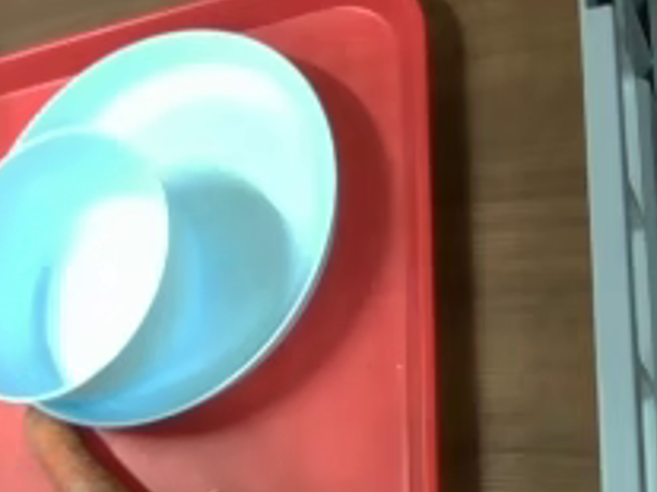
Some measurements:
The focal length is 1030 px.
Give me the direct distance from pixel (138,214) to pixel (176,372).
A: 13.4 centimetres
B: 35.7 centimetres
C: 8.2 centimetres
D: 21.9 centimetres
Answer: C: 8.2 centimetres
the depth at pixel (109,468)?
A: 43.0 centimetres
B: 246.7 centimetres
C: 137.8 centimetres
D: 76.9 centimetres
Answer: A: 43.0 centimetres
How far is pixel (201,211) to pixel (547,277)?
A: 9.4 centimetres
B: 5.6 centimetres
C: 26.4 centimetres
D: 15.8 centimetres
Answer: D: 15.8 centimetres
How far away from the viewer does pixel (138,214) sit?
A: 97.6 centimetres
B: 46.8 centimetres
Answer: B: 46.8 centimetres
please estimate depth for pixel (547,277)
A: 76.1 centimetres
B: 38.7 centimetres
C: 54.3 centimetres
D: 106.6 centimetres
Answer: B: 38.7 centimetres
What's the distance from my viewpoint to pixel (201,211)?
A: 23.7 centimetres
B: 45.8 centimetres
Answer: B: 45.8 centimetres
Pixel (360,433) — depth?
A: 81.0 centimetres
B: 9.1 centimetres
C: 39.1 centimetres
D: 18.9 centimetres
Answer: C: 39.1 centimetres
